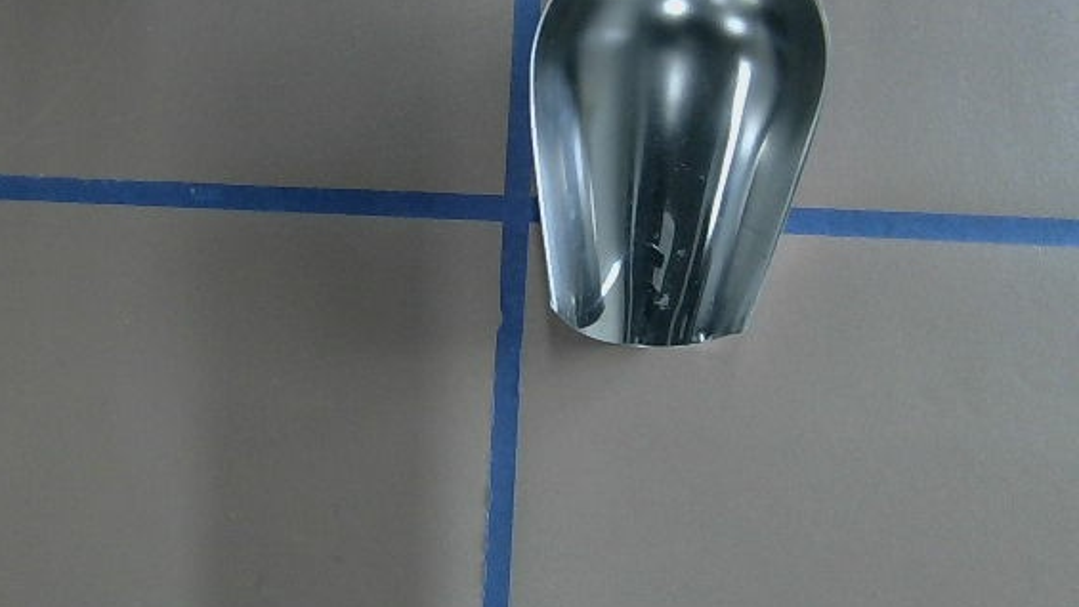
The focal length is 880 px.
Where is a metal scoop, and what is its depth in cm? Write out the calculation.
Position in the image: (677, 151)
Opposite edges: (529, 77), (824, 77)
Size in the image = 824 - 529 = 295 px
Actual size ≈ 9.7 cm
Depth = focal length * actual size / size in the image = 880 * 9.7 / 295 = 28.9 cm
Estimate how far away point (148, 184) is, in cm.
34.8
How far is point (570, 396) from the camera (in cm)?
33.8
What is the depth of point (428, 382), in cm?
34.2
